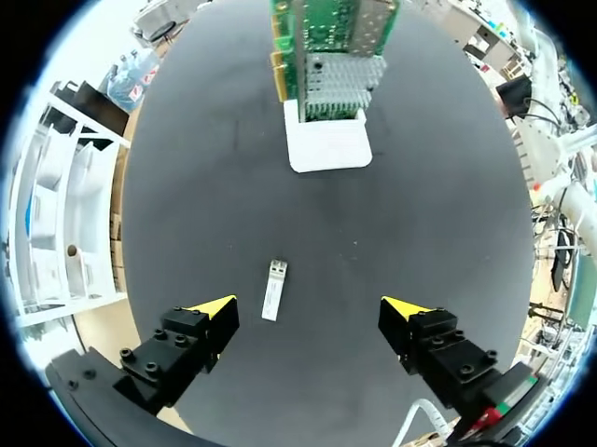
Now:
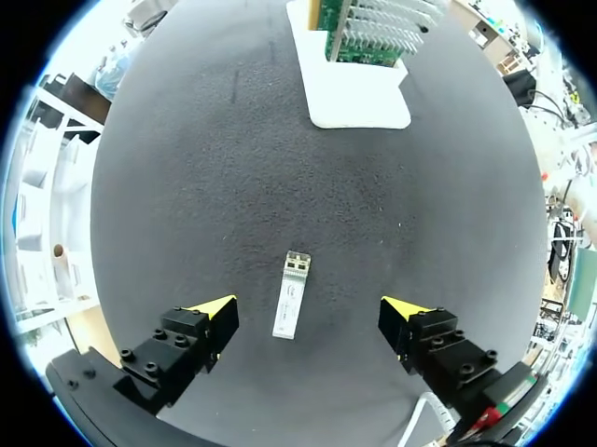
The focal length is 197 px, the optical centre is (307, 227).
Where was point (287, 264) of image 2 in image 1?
[272, 268]
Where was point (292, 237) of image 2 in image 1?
[276, 250]
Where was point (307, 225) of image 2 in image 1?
[286, 242]
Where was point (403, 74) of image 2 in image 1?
[363, 122]
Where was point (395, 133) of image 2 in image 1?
[357, 170]
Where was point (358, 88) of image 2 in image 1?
[331, 132]
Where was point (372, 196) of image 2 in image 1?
[335, 221]
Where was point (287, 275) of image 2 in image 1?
[271, 276]
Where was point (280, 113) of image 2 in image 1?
[269, 156]
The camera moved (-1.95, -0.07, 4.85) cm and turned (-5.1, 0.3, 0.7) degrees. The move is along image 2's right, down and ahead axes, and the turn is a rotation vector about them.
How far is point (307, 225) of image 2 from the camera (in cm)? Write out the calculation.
Match in image 1: (286, 242)
Lens distortion: small
Without the rotation = (286, 242) rotated by (5.1, -0.3, -0.7) degrees = (285, 225)
Shift in x = 285 − 307 = -22 px
Pixels from centre = 285 − 307 = -22 px
Depth = (focal length × move right − pixels from centre × move ahead) ÷ shift = (197 × (-1.95) − (-22) × 4.85) ÷ (-22) = (-384.15 − (-106.7)) ÷ (-22) = -277.45 ÷ (-22) = 12.6 cm
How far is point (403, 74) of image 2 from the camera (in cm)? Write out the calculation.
Match in image 1: (363, 122)
Lens distortion: too large to triangulate
Depth ≈ 9.5 cm
